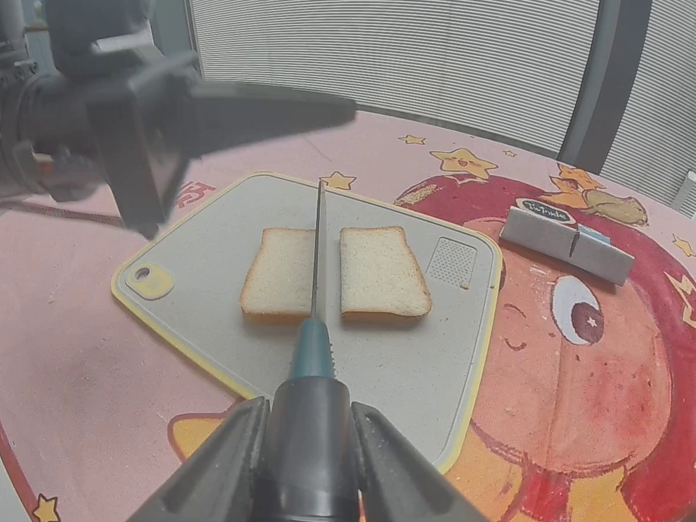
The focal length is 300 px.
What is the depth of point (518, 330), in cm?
17.4
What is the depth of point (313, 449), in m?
0.06
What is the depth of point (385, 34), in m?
0.71
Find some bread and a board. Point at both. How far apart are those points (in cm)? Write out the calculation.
Bread: at (381, 270), depth ≈ 20.0 cm
Board: at (416, 373), depth ≈ 15.6 cm
Gap in the image plane ≈ 5.5 cm
Depth gap = 20.0 - 15.6 = 4.4 cm
Total distance = √(gap in the image plane² + depth gap²) = √(5.5² + 4.4²) = 7.0 cm
